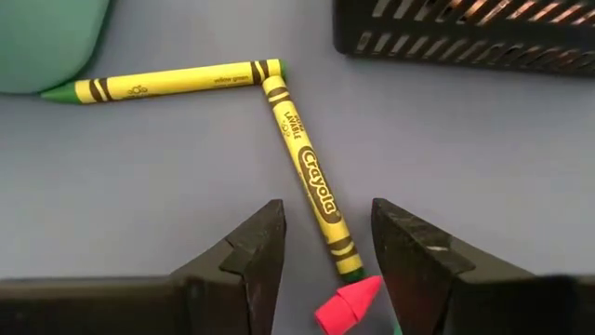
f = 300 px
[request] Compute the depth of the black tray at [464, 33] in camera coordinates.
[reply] 10.6 cm.
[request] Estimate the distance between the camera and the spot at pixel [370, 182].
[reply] 11.3 cm.
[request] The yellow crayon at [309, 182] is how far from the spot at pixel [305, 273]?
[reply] 3.1 cm.
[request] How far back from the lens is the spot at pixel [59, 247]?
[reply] 10.0 cm.
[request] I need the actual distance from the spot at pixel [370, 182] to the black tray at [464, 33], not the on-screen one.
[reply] 6.2 cm.
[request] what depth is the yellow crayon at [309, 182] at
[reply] 10.5 cm.
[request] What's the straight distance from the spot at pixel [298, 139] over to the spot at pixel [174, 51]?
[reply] 6.4 cm.
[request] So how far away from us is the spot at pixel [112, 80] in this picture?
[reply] 11.1 cm.
